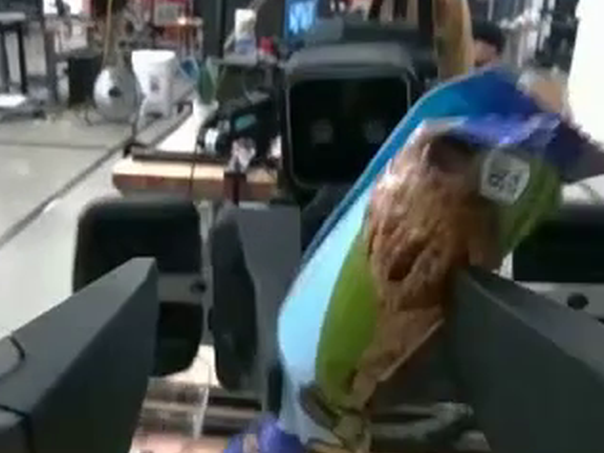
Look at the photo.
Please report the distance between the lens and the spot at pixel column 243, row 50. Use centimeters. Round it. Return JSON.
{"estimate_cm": 326}

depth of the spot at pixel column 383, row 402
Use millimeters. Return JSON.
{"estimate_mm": 126}

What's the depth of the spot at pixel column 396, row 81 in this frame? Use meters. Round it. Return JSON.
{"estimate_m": 0.21}

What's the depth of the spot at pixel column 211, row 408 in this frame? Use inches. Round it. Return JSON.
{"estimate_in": 31}

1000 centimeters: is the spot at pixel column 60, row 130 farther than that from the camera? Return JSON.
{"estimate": false}

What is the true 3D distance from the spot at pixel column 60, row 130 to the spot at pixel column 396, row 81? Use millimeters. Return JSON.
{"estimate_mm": 5806}

